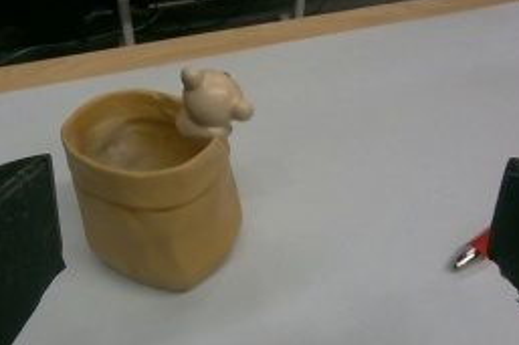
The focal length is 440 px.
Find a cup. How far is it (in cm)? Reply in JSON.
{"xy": [152, 192], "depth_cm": 18.5}
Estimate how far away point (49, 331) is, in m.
0.21
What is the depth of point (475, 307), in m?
0.22
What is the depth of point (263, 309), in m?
0.22
